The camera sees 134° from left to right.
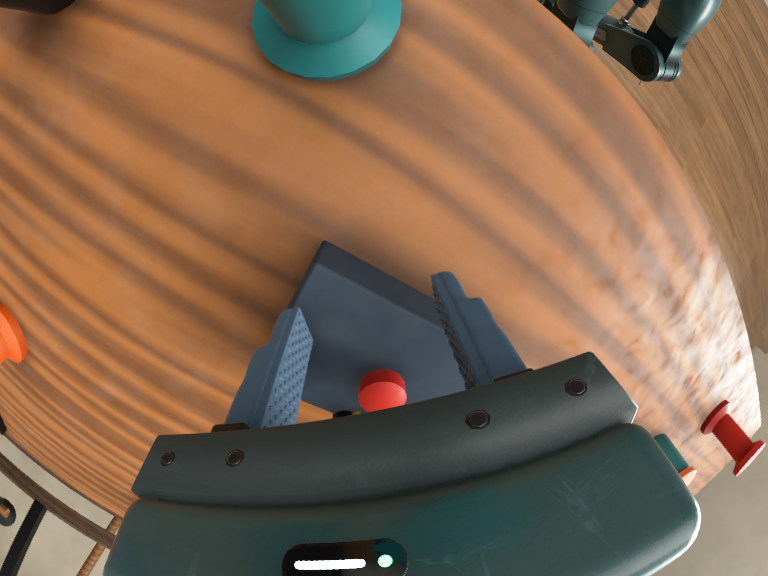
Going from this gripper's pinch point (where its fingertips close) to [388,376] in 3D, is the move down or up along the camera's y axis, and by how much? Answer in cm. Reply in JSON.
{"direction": "down", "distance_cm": 3.7}

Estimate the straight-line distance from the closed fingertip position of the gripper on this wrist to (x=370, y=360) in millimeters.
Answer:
45

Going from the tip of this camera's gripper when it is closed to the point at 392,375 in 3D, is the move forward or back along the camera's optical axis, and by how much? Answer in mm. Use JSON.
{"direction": "forward", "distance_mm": 21}

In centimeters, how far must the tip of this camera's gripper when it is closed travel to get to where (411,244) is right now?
6.3

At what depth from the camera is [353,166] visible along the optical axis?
17.6 cm

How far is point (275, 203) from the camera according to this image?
0.182 meters

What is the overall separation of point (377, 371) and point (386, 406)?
0.020 metres

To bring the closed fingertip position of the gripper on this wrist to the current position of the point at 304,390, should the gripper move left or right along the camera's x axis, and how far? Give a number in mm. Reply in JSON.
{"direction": "left", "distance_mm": 42}

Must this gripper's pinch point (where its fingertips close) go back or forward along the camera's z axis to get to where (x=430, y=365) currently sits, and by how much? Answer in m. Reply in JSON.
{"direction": "forward", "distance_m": 0.037}

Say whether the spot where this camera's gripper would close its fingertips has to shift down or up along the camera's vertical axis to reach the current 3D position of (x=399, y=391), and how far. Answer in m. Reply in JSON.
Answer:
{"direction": "down", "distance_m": 0.045}

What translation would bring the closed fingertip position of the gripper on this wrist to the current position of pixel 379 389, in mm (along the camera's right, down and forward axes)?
(5, 43, 13)

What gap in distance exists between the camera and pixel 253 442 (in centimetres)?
6.2

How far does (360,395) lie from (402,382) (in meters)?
0.024

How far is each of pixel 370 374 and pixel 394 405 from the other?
22mm

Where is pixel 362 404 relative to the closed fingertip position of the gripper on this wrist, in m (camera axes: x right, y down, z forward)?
(-0.005, 0.054, 0.019)

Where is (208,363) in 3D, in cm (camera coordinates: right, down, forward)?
(-13.8, 6.0, 23.0)

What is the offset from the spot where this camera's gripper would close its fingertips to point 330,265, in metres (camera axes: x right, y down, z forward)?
(-0.020, -0.021, 0.012)

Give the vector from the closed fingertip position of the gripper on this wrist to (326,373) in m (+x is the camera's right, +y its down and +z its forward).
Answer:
(-0.027, 0.041, 0.035)

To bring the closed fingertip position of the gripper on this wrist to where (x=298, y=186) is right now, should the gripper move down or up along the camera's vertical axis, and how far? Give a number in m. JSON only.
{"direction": "up", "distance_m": 0.068}

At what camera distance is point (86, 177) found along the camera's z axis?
15.9cm
